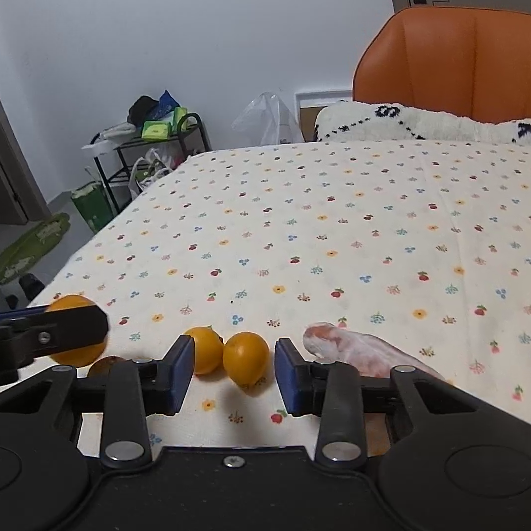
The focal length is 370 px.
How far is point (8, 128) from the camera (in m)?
2.145
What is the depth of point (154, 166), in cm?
173.0
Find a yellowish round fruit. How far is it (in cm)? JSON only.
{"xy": [246, 352], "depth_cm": 17.6}
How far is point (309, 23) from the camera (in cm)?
133.2
